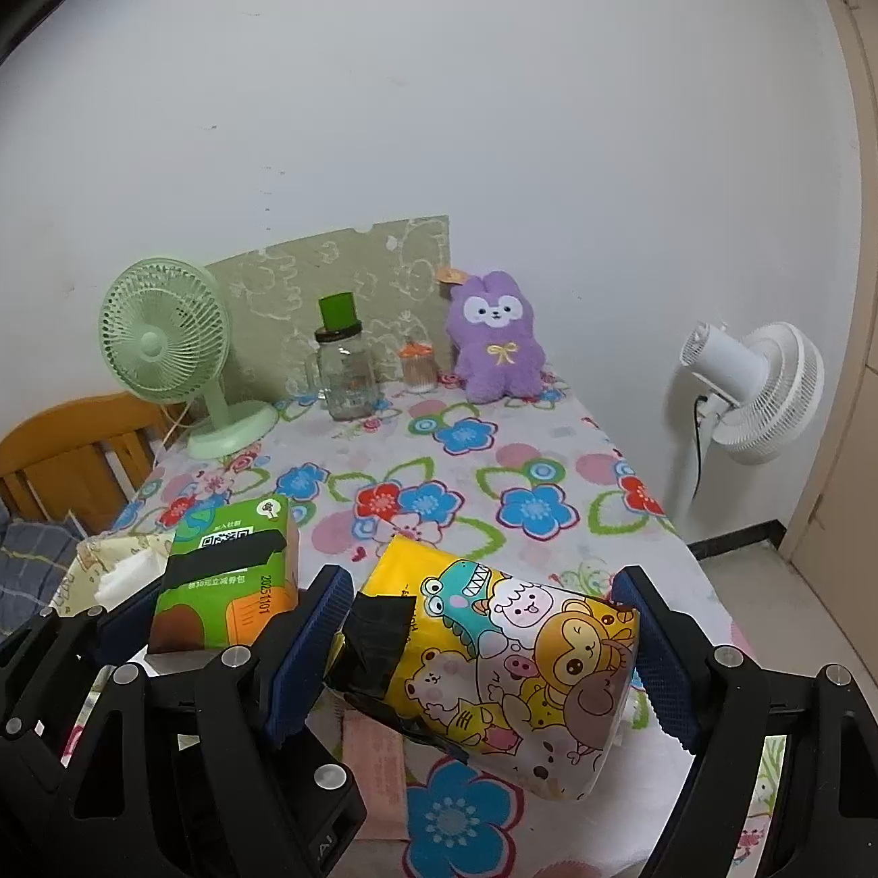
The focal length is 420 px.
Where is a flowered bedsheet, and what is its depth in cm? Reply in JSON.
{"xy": [521, 485], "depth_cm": 44.5}
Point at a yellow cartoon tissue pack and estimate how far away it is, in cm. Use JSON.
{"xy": [494, 668], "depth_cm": 8.7}
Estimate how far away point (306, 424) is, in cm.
61.8
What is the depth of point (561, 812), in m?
0.177
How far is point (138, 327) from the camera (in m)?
0.383
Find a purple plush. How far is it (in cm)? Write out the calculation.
Pixel: (491, 318)
Edges: (457, 345), (532, 330)
Span in the image = √((532 − 457)² + (345 − 330)²) = 76 px
True span ≈ 11.7 cm
Distance from the camera = focal length × true span / span in the image = 420 × 11.7 / 76 = 64.7 cm
